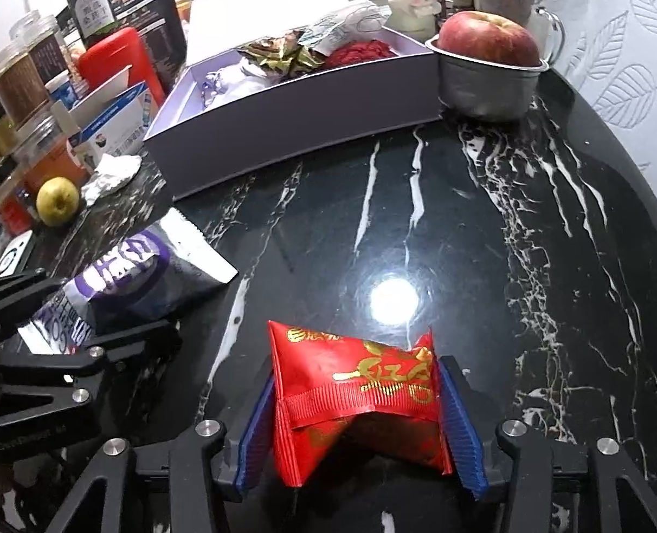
Kindly provide the distance between the metal bowl near [487, 91] and the black marble table near [475, 229]. Answer: The distance of the metal bowl near [487, 91] from the black marble table near [475, 229] is about 112 mm.
What distance is the metal bowl near [487, 91] from the camera at? Answer: The depth of the metal bowl near [487, 91] is 190 mm.
Where along the depth axis is the black marble table near [475, 229], counting from the camera? Answer: In this image, the depth of the black marble table near [475, 229] is roughly 162 mm.
